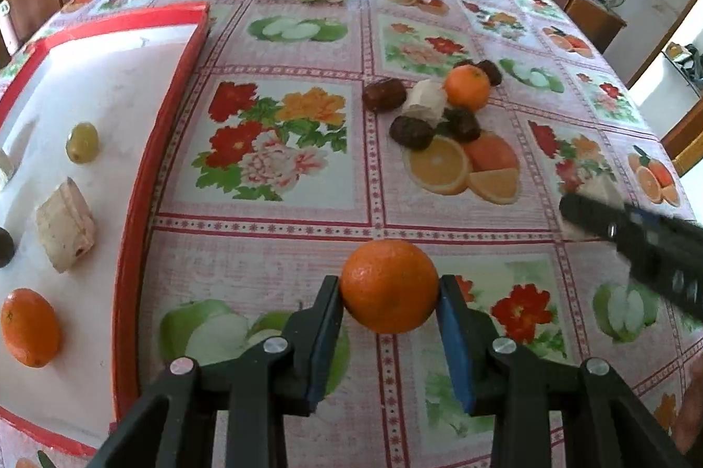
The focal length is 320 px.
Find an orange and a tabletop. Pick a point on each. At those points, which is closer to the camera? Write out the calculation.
Orange: at (388, 286), depth ≈ 10.0 cm
Tabletop: at (288, 228), depth ≈ 14.9 cm
Depths: 10.0 < 14.9
Answer: orange
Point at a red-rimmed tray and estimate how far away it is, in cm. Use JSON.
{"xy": [132, 207], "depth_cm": 10.3}
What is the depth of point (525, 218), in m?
0.191
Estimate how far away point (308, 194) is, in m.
0.161
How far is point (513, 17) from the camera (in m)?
0.379
